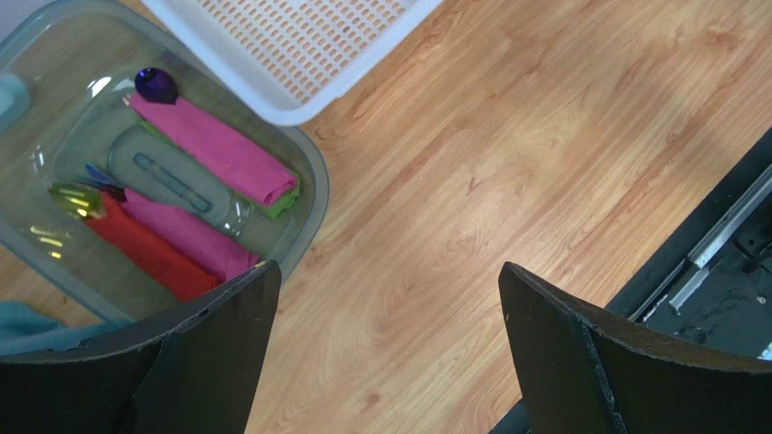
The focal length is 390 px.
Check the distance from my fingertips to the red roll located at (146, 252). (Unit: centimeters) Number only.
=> 36.4
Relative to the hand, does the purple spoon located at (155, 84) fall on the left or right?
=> left
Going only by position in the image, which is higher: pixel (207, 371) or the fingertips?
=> the fingertips
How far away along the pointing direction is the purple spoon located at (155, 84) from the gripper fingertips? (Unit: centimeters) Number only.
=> 30.7
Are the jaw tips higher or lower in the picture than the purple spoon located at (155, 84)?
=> lower
